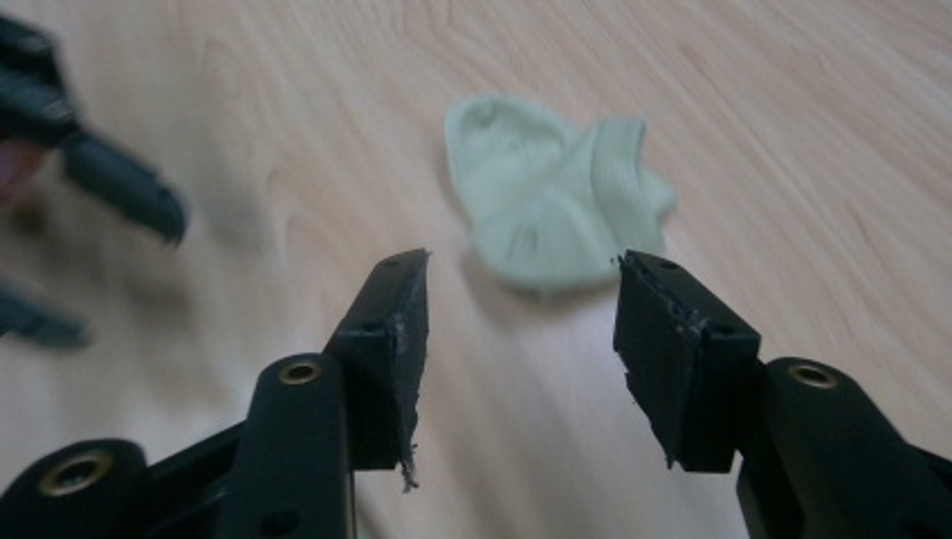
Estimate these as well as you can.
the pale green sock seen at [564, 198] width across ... 0.07 meters
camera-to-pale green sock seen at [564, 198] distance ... 0.20 meters
